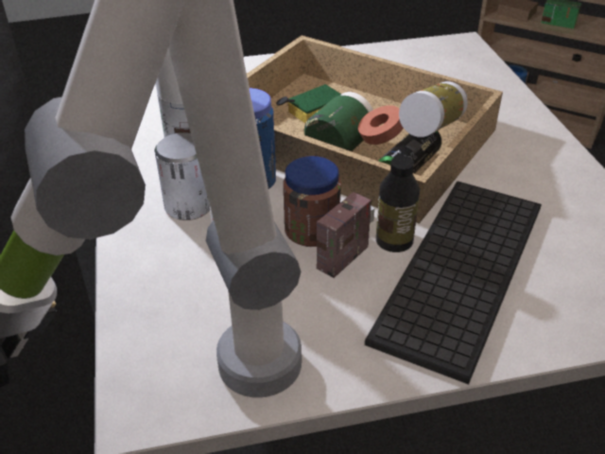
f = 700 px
Is the breadth of the bottle near (x=432, y=109) smaller than 10 centimeters?
yes
What would a ruler say the jar near (x=309, y=197) is, lengthwise?
12.4 centimeters.
Would you mind estimating how wide the roll of tape is?
I'd estimate 6.3 centimeters.
I'd like the distance from the camera to the roll of tape.
Depth: 106.9 centimeters.
